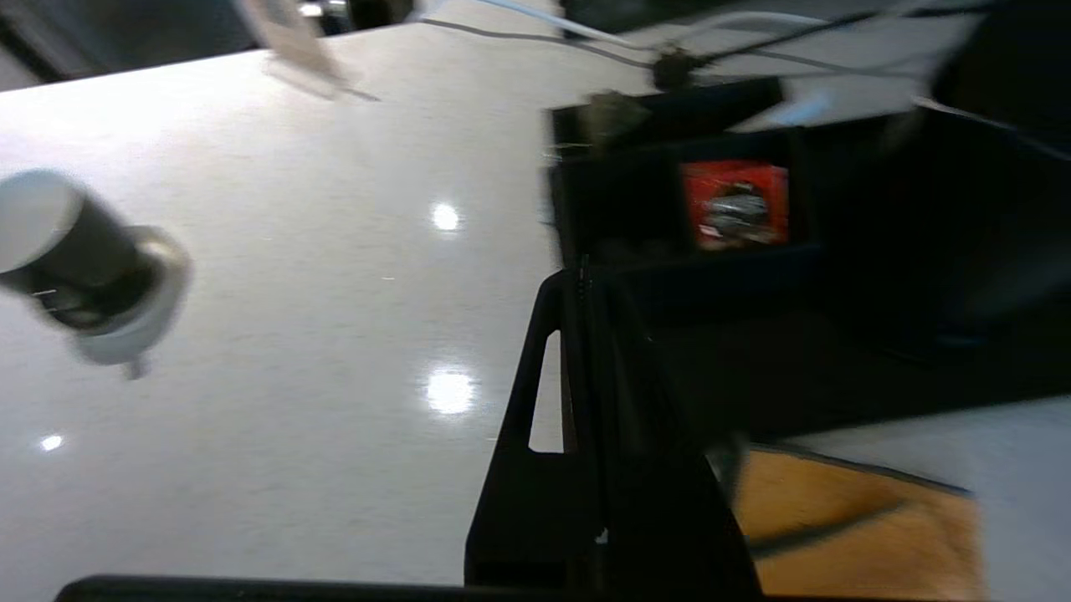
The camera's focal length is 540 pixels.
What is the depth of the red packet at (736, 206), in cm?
35.8
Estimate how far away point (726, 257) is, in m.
0.323
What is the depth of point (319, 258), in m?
0.442
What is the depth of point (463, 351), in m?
0.391
